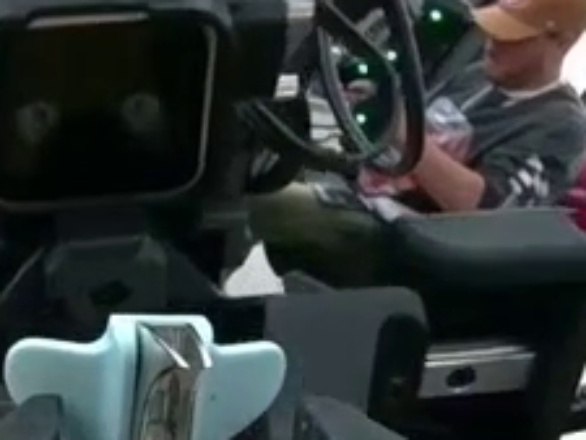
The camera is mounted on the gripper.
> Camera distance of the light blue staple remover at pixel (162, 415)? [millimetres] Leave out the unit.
97
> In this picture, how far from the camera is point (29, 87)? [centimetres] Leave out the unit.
14.7
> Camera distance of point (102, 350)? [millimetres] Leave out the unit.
100
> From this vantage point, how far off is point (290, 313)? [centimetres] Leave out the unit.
15.0
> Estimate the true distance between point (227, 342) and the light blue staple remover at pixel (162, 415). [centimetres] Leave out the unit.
6.2
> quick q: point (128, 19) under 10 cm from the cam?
no
